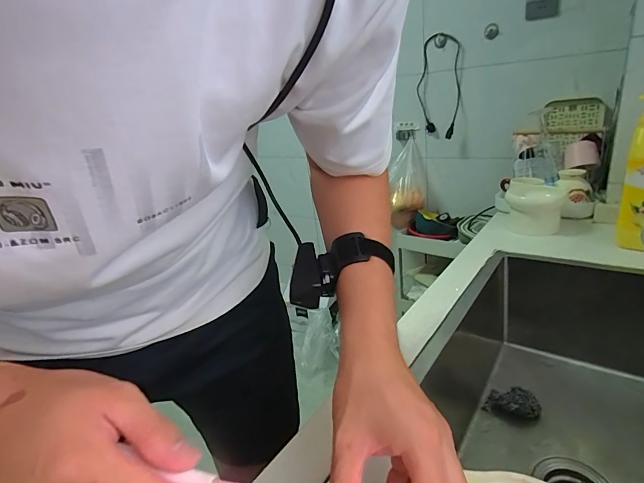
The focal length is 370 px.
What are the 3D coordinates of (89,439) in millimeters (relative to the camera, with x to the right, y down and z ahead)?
(-124, 107, 215)

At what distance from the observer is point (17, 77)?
0.161 m

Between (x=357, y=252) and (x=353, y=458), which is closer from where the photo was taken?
(x=353, y=458)

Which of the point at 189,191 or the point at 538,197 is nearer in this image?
the point at 189,191

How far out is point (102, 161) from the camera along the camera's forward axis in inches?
7.95

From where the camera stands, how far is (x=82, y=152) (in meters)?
0.194

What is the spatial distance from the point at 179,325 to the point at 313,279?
208 mm

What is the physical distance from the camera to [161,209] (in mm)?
250

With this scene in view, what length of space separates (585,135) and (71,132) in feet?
4.085

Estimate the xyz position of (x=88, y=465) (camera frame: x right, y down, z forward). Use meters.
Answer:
(-0.119, 0.116, 0.207)

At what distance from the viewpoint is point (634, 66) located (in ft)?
2.265

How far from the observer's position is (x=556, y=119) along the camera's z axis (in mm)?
1100

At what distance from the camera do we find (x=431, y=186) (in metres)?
1.470

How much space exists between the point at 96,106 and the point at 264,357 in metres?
0.406

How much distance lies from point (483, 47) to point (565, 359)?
3.369 feet

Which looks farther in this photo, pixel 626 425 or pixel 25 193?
pixel 626 425

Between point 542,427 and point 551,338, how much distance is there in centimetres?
21.4

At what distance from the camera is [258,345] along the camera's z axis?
520 millimetres

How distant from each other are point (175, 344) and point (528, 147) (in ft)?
3.596

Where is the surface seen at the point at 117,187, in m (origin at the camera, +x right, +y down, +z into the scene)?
(-0.111, -0.030, 0.217)

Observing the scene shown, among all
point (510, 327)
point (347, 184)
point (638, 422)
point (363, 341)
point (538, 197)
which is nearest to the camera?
point (363, 341)

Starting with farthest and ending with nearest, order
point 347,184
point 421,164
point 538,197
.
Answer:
point 421,164 > point 538,197 > point 347,184

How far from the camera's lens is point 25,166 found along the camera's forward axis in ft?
0.620
